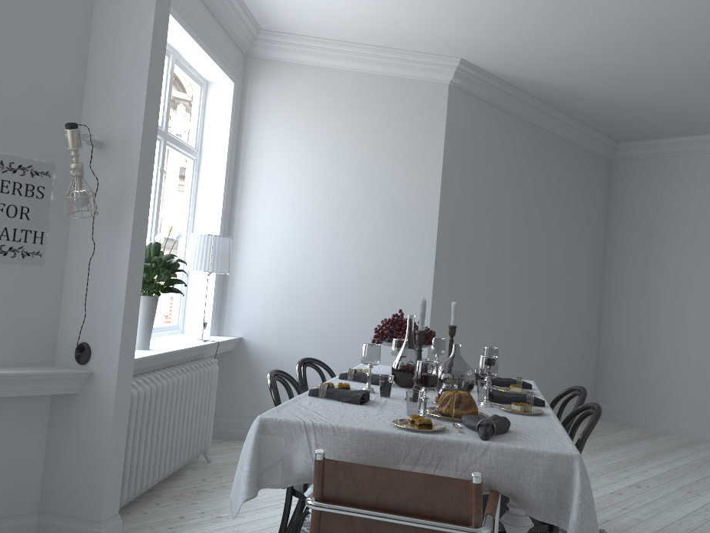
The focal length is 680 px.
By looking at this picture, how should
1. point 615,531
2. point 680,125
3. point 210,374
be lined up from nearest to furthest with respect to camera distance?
point 615,531, point 210,374, point 680,125

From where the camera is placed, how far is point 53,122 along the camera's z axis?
3057mm

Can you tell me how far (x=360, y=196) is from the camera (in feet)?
18.9

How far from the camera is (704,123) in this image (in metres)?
7.04

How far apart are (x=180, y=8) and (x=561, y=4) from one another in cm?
253

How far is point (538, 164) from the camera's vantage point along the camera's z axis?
7052 millimetres

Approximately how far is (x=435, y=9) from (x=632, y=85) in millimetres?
2290

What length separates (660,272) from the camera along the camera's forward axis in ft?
25.6

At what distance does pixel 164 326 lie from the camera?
16.8 ft

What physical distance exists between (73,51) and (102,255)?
0.94m

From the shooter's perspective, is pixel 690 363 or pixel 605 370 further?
pixel 605 370

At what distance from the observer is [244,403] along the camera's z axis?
5.58 metres

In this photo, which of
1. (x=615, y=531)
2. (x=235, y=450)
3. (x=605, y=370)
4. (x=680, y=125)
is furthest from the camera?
(x=605, y=370)

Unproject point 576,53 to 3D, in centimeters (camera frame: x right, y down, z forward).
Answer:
(179, -172, 544)

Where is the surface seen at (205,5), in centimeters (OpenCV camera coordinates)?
(-103, -179, 467)

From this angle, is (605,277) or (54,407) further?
(605,277)

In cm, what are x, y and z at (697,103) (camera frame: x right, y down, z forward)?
(328, -156, 641)

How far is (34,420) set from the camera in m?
3.05

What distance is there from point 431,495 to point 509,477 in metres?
0.38

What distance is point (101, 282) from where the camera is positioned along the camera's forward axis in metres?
3.07

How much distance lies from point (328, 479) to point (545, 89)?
5.38 metres

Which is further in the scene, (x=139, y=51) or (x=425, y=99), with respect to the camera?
(x=425, y=99)

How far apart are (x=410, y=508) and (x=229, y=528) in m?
2.02
